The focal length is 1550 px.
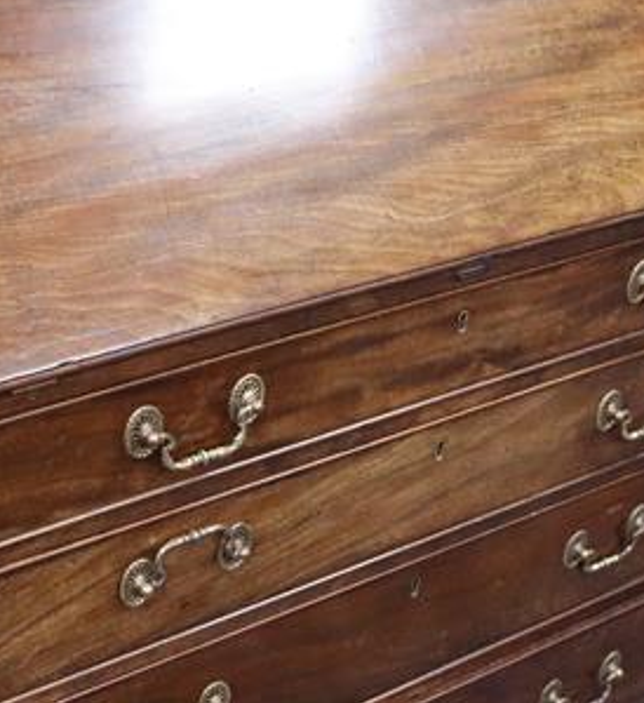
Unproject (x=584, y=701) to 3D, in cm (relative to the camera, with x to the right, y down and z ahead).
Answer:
(33, 44, 194)

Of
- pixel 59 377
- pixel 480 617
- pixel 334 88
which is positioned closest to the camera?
pixel 59 377

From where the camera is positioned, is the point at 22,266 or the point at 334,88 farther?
the point at 334,88

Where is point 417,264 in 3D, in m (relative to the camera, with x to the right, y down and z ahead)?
(0.08, -0.08, 1.38)

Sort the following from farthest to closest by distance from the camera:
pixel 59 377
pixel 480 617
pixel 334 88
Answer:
pixel 480 617 → pixel 334 88 → pixel 59 377

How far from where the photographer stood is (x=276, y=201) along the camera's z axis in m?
1.33

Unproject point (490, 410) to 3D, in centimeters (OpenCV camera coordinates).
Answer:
(17, 6, 156)

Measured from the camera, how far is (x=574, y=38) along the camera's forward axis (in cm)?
158

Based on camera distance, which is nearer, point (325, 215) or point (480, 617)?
point (325, 215)

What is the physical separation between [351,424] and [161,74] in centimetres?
36

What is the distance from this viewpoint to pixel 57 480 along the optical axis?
1.22 meters

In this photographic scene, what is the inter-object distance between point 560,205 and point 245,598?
18.8 inches

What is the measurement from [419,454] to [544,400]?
0.57 feet

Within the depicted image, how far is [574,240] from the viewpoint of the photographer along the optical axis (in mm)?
1520

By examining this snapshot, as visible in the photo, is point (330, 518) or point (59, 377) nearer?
point (59, 377)

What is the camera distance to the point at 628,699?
2.03 meters

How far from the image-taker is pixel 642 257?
5.31 feet

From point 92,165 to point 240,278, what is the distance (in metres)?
0.15

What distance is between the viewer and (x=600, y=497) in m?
1.77

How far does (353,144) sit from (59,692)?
548 mm

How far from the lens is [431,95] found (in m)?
1.46

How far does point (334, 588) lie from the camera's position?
1.52 m

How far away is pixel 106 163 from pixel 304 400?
279 mm
